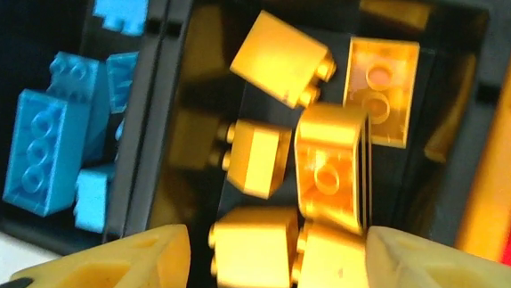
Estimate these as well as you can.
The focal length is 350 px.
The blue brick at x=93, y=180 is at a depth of 200 mm.
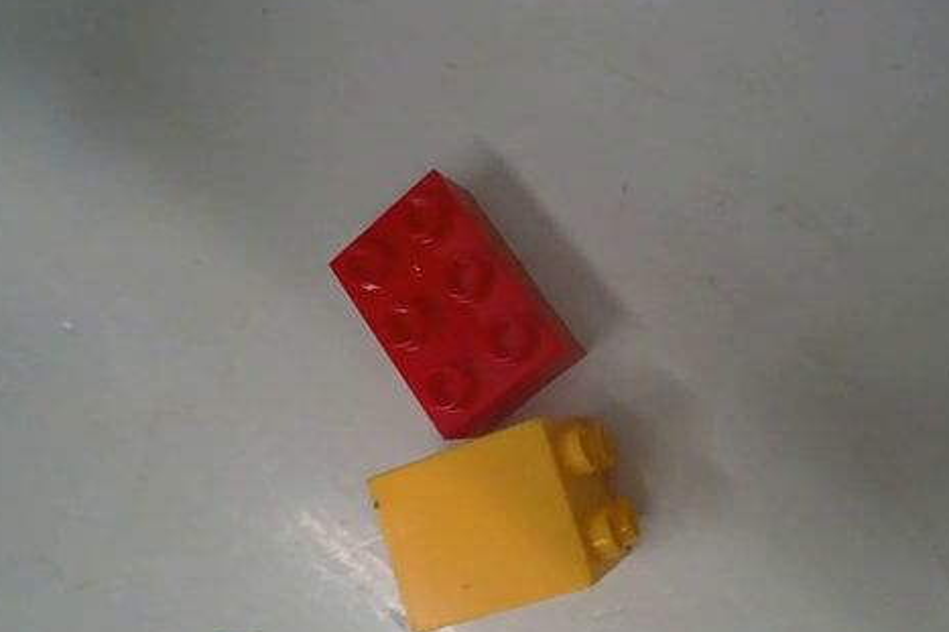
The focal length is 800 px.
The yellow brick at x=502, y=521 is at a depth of 147 mm.
